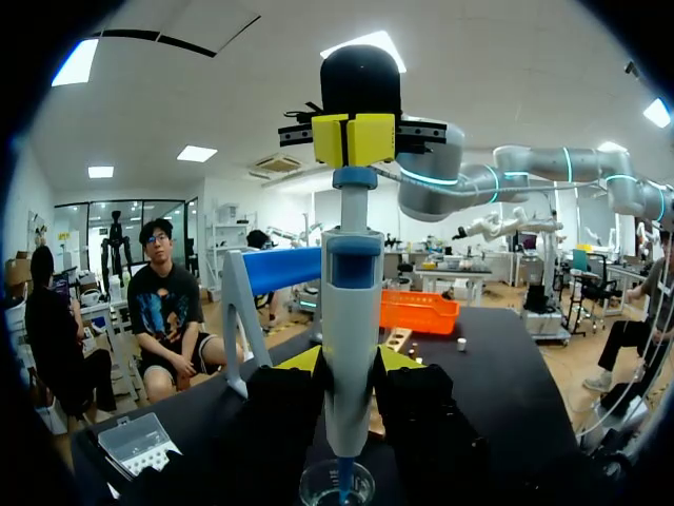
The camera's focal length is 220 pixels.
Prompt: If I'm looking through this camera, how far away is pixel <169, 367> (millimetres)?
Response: 826 mm

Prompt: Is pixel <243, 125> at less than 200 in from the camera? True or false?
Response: True

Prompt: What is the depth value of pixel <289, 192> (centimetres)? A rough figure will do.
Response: 595 cm

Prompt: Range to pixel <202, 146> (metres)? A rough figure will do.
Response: 2.58 m

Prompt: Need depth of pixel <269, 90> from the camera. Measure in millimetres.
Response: 1679 mm

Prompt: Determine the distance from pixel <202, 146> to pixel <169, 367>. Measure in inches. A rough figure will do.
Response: 127 in

